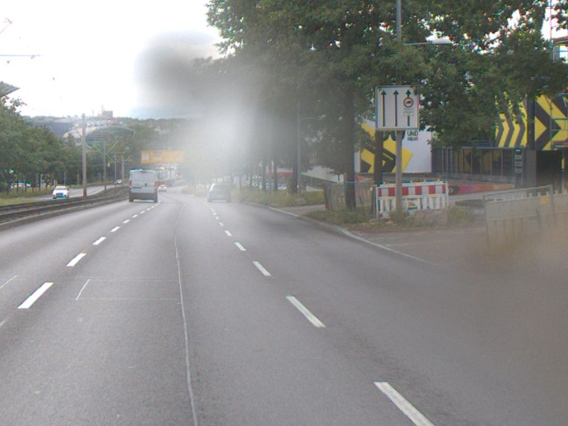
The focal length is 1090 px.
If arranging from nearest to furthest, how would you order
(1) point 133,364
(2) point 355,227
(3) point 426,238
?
1. (1) point 133,364
2. (3) point 426,238
3. (2) point 355,227

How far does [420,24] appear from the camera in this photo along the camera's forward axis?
1494 inches

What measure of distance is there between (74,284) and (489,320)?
5777 mm

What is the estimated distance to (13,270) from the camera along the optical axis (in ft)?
55.7

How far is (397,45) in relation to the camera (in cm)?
3183

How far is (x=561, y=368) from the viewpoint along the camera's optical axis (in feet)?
30.2

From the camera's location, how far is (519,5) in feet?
64.3

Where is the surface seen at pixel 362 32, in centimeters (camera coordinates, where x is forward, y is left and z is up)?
(3649, -258, 571)

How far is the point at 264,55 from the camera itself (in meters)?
36.4

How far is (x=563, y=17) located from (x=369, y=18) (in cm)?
2283

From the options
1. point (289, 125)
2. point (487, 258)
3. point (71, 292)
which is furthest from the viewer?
point (289, 125)

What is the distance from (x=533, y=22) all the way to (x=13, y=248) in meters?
11.0

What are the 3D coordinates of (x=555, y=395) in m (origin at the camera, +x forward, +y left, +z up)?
(8.03, -1.91, -1.23)

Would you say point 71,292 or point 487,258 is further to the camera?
point 487,258

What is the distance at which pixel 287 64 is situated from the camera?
33.5 meters

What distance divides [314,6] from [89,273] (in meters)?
19.8

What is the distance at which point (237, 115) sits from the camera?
247ft

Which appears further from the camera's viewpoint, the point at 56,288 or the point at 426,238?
the point at 426,238

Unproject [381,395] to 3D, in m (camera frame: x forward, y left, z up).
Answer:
(7.85, -0.68, -1.22)

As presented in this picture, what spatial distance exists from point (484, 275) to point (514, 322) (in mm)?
5591

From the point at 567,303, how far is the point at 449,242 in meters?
10.9

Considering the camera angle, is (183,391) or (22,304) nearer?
(183,391)

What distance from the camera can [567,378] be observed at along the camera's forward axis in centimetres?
882
